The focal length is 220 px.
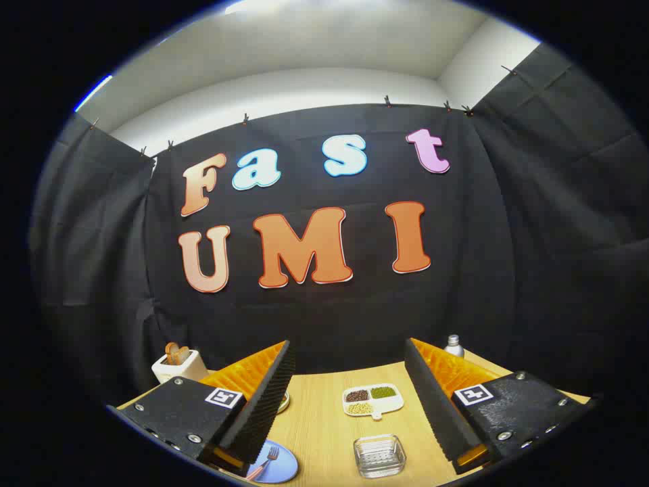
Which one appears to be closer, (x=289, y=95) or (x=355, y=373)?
(x=355, y=373)

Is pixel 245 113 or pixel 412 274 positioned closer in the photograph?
pixel 412 274

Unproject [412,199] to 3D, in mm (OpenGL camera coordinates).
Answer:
(327, 196, -778)

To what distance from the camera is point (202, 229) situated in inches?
33.27

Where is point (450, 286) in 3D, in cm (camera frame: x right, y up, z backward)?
(48.0, -18.7, -73.6)

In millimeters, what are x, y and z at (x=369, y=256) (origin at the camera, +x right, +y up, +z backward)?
(158, -53, -768)

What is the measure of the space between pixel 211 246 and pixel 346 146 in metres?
0.719

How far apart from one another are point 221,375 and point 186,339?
3.543 ft

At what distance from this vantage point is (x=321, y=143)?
0.829 metres

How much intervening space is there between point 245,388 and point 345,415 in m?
0.500

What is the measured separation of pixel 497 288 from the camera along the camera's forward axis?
0.686 metres

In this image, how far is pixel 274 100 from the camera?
2.997 feet

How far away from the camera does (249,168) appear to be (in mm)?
846

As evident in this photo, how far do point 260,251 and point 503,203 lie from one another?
1038mm

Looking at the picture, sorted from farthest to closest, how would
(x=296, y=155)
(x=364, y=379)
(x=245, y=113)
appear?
(x=245, y=113)
(x=296, y=155)
(x=364, y=379)

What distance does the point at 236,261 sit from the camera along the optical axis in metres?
0.813

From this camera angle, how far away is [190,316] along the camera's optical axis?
82.7cm

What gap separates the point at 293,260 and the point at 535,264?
0.955 metres

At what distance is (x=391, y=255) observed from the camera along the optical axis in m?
0.763

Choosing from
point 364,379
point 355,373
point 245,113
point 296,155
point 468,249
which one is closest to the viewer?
point 364,379

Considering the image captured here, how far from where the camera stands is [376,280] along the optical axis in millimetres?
759

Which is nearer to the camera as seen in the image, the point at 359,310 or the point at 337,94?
the point at 359,310

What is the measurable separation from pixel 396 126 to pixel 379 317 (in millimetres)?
916
